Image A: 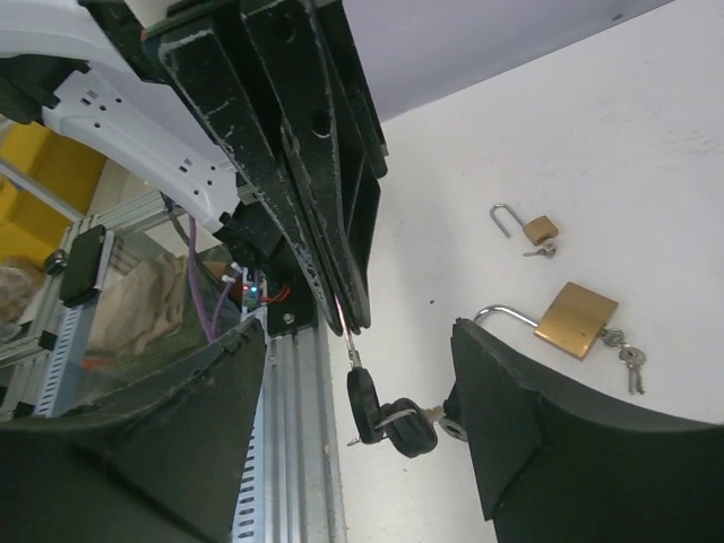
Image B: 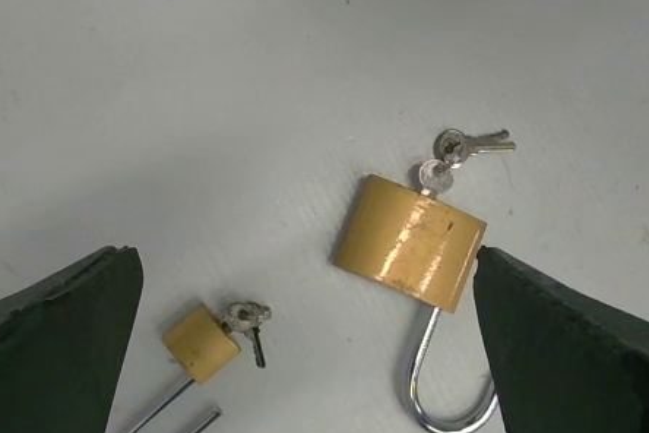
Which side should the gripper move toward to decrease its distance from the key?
Right
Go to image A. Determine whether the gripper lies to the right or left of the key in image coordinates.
Left
